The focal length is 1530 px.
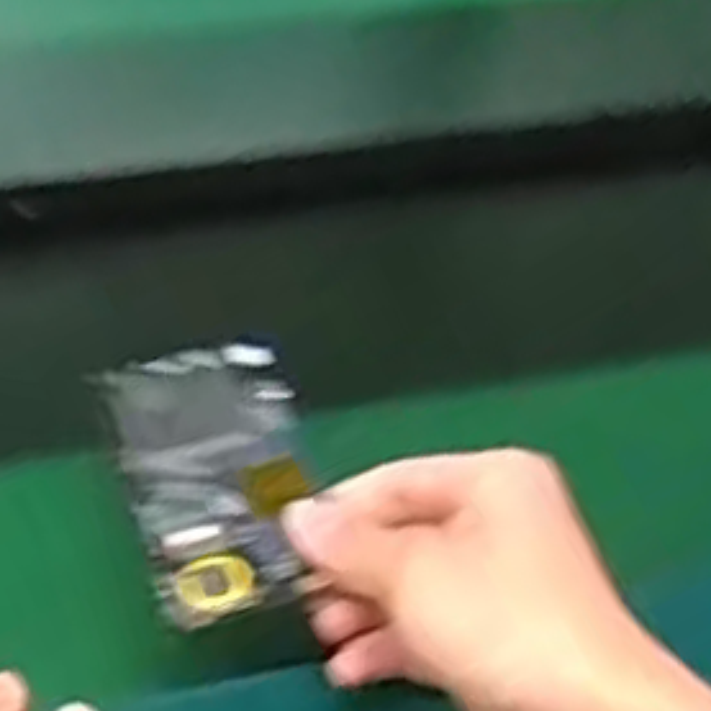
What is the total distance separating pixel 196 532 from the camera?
1.720 feet

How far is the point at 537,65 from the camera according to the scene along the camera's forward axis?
1225 mm

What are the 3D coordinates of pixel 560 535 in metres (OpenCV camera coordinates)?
(0.062, 0.055, 0.471)

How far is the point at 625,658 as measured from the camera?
0.44m

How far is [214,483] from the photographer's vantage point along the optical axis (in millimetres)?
546

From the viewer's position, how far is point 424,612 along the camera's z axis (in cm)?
45.6

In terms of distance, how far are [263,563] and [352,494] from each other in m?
0.04

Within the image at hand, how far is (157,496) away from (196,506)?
17 mm

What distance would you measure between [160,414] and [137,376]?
1.09 inches

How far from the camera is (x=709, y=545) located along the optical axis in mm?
768

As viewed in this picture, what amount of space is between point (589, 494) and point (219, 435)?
0.909 ft

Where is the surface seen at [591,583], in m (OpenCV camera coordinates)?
(0.070, 0.068, 0.458)

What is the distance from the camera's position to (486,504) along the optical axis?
481 millimetres

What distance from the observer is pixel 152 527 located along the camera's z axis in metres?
0.53

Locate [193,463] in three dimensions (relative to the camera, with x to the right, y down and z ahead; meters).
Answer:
(-0.059, 0.039, 0.553)

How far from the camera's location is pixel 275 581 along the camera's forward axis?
1.680 ft
